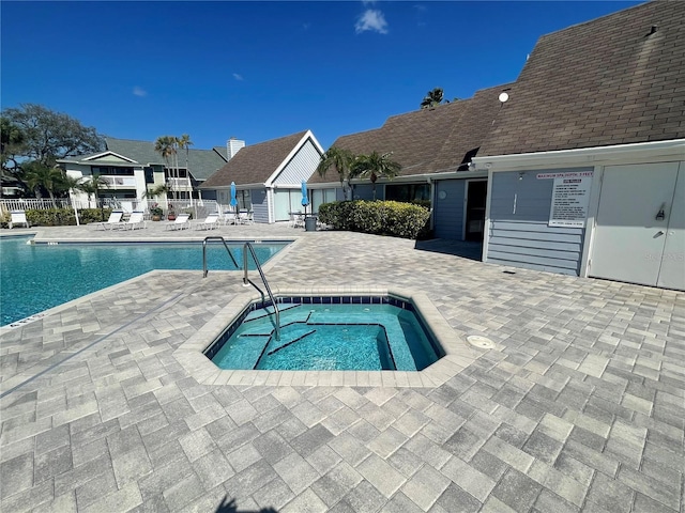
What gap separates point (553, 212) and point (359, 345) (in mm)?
5569

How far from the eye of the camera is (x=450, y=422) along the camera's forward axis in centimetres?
246

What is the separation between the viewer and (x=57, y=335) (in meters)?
4.13

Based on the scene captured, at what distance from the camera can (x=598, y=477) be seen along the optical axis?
78.1 inches

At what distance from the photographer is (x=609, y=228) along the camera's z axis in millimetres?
6219

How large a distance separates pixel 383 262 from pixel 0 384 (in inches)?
286

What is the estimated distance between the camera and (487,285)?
6.10 metres

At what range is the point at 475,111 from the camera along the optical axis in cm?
1322

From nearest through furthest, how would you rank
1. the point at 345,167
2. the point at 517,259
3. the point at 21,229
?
the point at 517,259 < the point at 345,167 < the point at 21,229

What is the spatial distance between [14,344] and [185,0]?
11008 mm

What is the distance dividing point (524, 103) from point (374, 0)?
266 inches

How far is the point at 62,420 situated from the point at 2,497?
75cm

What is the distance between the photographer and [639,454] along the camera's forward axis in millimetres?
2166

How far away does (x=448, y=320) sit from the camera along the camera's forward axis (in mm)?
4500

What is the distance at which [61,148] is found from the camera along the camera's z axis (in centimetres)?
3919

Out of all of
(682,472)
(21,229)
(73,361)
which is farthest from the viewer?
(21,229)

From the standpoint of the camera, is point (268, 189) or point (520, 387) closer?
point (520, 387)

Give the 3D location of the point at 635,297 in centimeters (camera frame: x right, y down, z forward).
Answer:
(526, 74, 537)

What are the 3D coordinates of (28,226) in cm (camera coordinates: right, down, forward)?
(-2036, -198, 1936)

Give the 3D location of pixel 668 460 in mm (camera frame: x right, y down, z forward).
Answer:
(2319, 1451, 2125)

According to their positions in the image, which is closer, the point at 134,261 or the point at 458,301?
the point at 458,301

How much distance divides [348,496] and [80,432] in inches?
87.5

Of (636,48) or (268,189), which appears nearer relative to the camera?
(636,48)
